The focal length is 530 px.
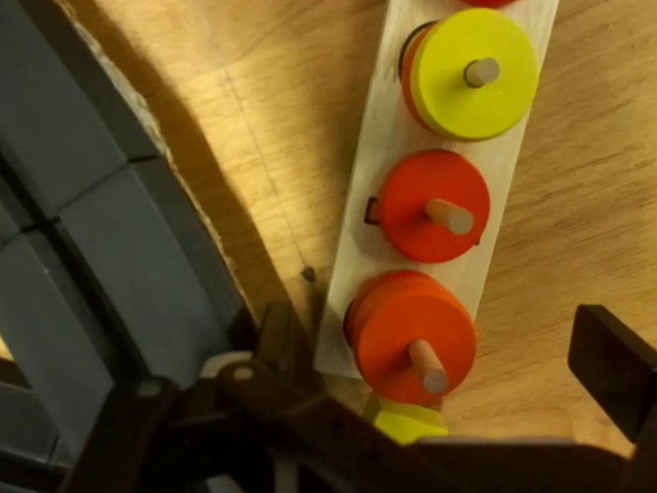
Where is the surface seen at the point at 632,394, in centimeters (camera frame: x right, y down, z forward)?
(7.5, 3.7, 12.9)

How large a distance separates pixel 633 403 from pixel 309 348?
0.109 meters

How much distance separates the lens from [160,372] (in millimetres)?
151

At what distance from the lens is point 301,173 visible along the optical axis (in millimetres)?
187

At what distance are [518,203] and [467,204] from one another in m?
0.035

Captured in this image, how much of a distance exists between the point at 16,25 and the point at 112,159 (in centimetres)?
3.9

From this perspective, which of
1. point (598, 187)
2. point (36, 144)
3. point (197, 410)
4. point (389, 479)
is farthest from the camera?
point (598, 187)

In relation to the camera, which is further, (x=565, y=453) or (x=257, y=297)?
(x=257, y=297)

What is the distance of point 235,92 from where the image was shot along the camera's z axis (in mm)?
181

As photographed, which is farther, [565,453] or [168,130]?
[168,130]

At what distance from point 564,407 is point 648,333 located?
44 millimetres

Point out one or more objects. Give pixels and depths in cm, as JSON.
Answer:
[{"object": "wooden peg board", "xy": [495, 158], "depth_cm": 17.6}]

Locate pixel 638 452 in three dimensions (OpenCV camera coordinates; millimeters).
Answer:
(49, 33, 83)

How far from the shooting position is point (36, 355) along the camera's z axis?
15.0cm

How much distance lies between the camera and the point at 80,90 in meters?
0.132

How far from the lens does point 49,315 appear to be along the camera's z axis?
0.482 feet

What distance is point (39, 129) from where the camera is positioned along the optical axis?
135 millimetres

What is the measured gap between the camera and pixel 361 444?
8.6cm
